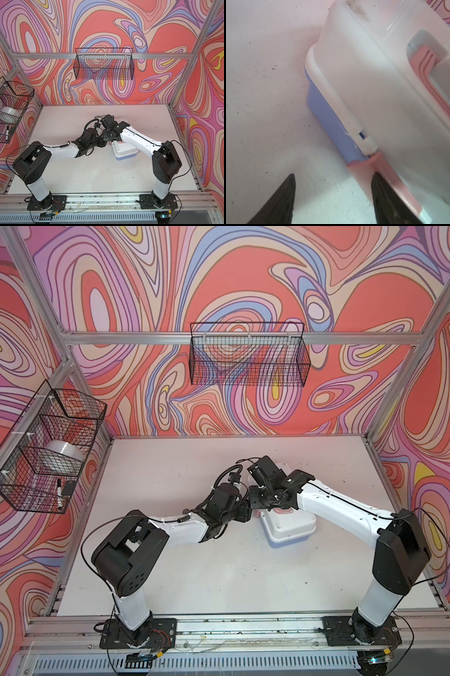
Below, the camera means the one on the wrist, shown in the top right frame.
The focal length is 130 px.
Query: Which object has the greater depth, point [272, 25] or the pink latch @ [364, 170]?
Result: point [272, 25]
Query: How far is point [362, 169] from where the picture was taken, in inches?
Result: Looks like 4.2 inches.
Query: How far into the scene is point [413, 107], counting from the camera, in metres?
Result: 0.073 metres, roughly.
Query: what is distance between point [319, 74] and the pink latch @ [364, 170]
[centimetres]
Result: They're about 8.7 centimetres apart.
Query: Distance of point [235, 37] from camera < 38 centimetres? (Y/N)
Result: Y
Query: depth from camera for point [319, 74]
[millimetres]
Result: The depth is 112 millimetres.
